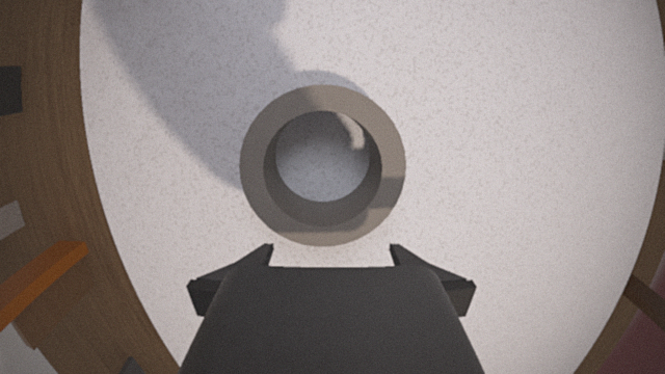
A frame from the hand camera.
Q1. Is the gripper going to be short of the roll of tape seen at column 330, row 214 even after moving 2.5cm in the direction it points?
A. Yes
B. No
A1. A

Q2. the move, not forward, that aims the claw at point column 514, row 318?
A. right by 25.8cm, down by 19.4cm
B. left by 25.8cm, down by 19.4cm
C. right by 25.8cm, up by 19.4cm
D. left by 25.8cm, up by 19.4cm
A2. A

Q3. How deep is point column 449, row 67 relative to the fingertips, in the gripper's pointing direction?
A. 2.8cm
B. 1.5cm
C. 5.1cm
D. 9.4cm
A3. D

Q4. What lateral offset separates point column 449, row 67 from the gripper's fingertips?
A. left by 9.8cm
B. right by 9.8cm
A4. B

